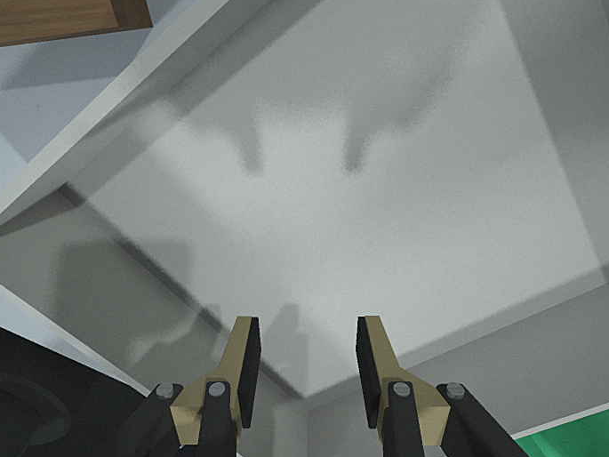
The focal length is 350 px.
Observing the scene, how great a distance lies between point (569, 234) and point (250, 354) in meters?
0.194

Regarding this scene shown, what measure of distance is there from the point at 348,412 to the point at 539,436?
11.9 cm

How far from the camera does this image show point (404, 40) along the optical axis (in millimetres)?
157

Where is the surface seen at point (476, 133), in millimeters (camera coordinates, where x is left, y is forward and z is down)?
(-85, 177, -47)

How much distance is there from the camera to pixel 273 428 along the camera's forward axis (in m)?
0.240

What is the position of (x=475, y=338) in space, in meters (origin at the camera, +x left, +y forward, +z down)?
(-0.117, 0.245, 0.076)

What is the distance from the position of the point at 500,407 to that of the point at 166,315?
7.98 inches

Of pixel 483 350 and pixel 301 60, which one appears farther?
pixel 483 350

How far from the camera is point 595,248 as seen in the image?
20.9 centimetres

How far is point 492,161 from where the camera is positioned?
183mm

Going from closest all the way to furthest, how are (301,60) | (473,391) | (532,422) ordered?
(301,60) → (532,422) → (473,391)

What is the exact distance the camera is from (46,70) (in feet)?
0.542

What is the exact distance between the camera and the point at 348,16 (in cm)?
15.2

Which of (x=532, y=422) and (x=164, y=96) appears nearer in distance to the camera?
(x=164, y=96)

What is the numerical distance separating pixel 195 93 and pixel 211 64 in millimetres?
16

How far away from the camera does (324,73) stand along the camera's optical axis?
16.3cm

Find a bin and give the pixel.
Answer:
(340, 208)

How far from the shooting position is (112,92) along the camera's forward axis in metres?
0.107
